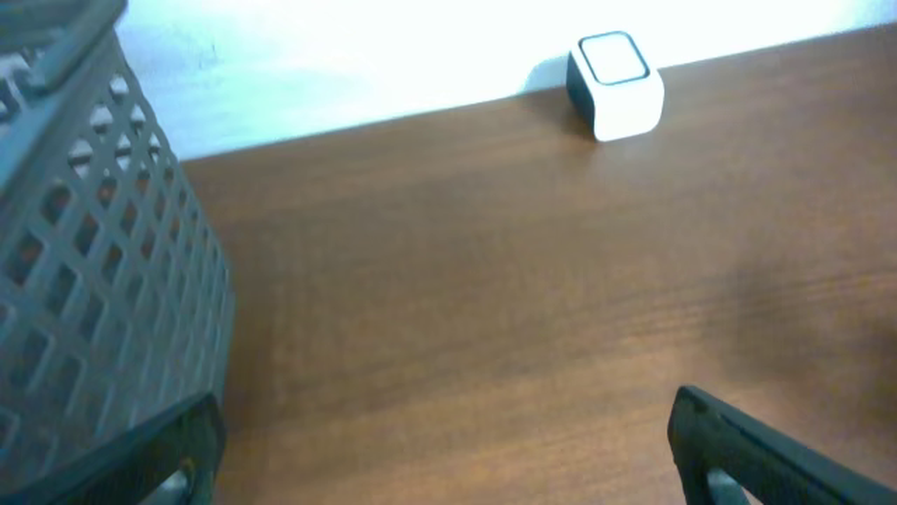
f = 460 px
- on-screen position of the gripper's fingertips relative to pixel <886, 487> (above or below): above
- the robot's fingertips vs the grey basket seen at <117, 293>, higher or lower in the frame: lower
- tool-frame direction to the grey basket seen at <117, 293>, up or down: down
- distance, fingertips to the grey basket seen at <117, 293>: 237 mm
